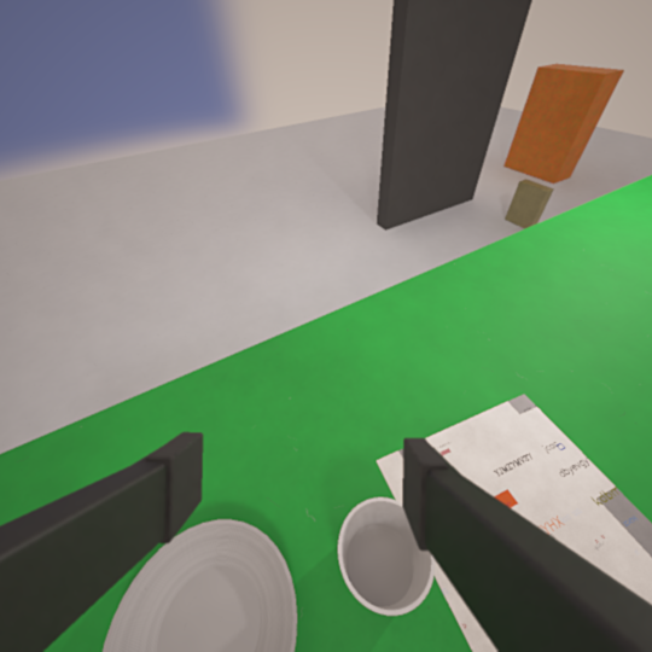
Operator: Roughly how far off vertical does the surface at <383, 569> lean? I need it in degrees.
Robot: 90 degrees.
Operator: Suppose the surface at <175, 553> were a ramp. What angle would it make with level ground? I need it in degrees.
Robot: 33 degrees.
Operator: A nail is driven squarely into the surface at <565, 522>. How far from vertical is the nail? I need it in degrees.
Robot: 0 degrees.
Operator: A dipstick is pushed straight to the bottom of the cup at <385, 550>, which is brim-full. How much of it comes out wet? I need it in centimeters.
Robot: 6.1 centimeters.
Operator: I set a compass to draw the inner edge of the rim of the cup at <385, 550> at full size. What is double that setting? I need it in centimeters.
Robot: 6.7 centimeters.
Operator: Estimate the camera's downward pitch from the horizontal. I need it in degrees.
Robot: 46 degrees.
